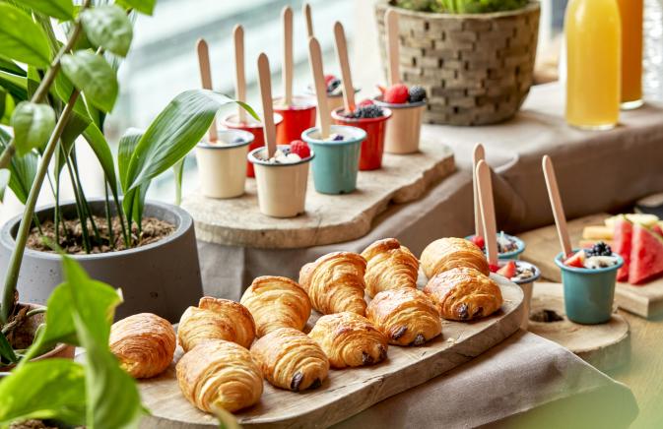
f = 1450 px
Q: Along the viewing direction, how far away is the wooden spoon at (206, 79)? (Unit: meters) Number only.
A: 1.514
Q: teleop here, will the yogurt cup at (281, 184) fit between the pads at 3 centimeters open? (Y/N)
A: N
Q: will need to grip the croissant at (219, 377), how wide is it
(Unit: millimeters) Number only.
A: 67
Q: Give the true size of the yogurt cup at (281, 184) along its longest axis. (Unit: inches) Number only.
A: 3.0
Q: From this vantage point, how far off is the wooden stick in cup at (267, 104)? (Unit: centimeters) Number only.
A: 146.1
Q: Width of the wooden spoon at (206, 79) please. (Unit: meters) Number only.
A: 0.011
